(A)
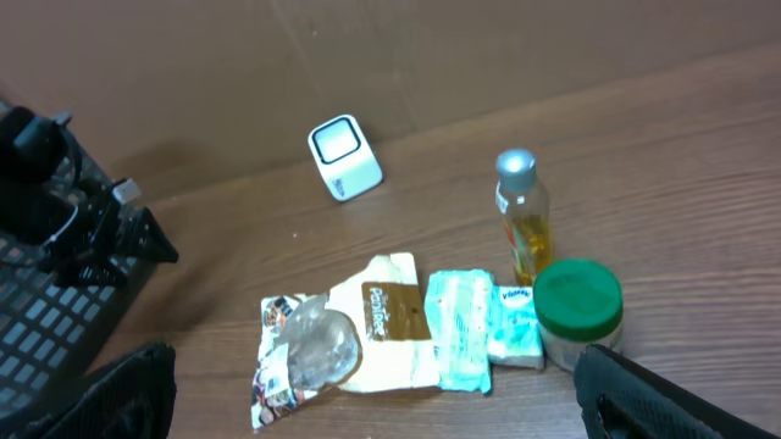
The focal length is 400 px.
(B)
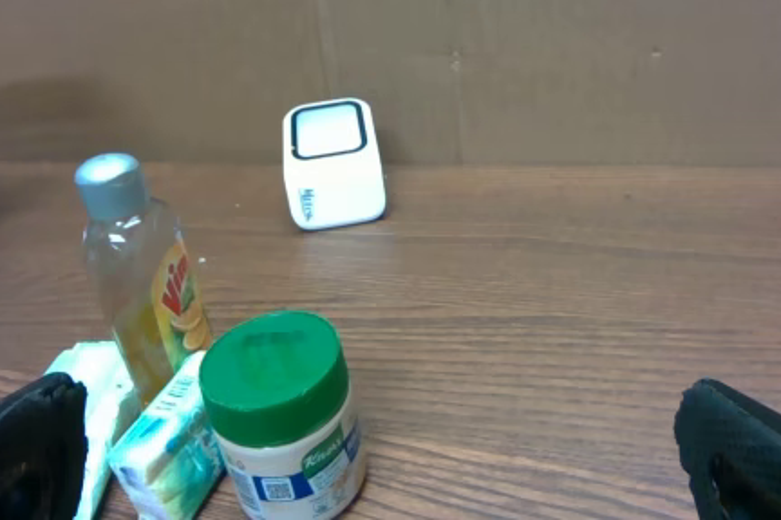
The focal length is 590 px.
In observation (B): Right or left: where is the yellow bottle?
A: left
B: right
A: left
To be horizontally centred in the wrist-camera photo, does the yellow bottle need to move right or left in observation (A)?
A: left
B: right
A: left
